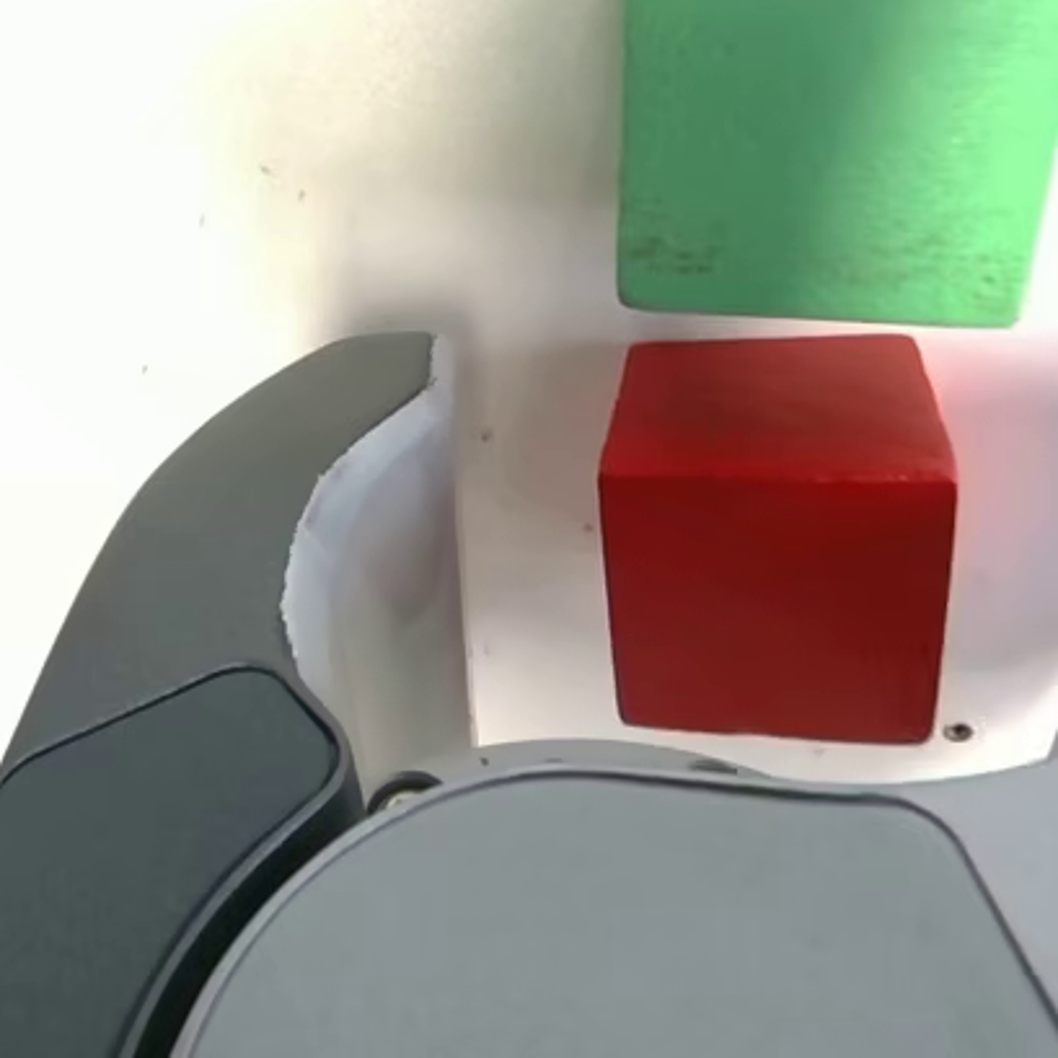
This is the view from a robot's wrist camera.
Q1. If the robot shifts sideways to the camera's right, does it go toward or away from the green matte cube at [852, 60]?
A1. toward

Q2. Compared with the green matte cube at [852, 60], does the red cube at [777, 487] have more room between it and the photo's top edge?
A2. yes

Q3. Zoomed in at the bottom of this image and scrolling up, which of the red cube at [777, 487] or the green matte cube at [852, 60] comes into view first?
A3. the red cube

